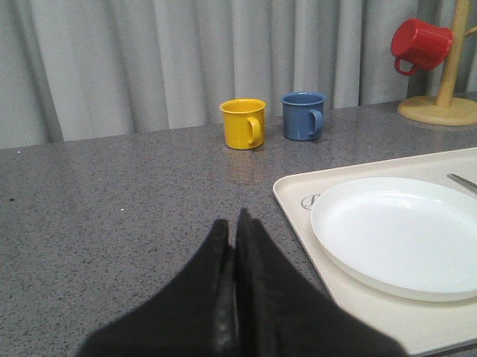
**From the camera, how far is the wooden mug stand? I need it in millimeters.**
Approx. 697 millimetres.

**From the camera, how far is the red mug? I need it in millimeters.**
Approx. 614 millimetres.

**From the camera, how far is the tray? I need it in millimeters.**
Approx. 280 millimetres.

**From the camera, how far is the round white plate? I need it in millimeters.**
Approx. 379 millimetres.

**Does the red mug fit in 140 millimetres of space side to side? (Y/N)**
Y.

